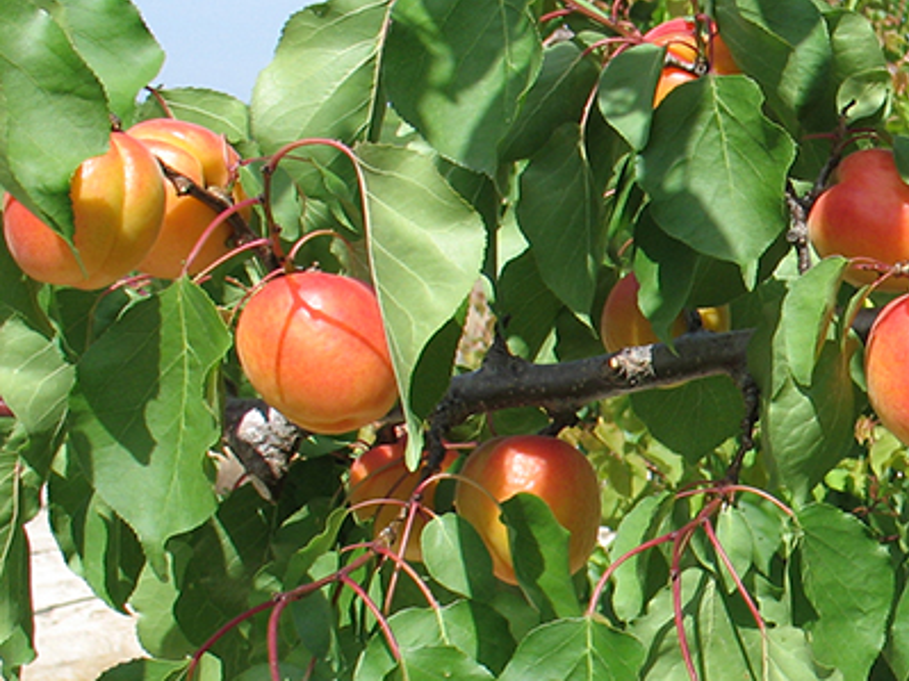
Pixel column 418, row 313 and pixel column 543, row 461: which is further from the camera? pixel column 543, row 461
How far back from the lens is the green leaf at column 153, row 413? [m] Leave out the unit. 0.504
Along the viewing direction, how far away is pixel column 809, row 438? [m] Leave out the unit. 0.552
Looking at this photo, what's the depth of pixel column 796, row 474? [m] Leave out the unit. 0.556
I want to know how far the green leaf at column 153, row 413 is from pixel column 809, row 438. [m] Leave out the unit. 0.201
Determine the distance from pixel column 418, row 313 to pixel column 543, row 461. [m] Leave out the unit. 0.121
